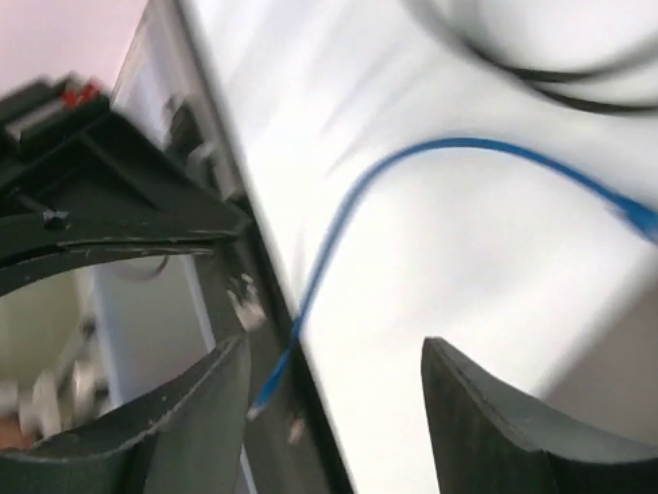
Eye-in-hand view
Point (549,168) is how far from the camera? 12.0 in
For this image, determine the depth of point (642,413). 9.6 in
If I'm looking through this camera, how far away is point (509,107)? 13.0 in
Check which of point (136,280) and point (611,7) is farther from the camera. point (136,280)
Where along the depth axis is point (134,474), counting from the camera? 2.5 in
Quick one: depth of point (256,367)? 21.4 in
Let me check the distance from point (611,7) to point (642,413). 8.3 in
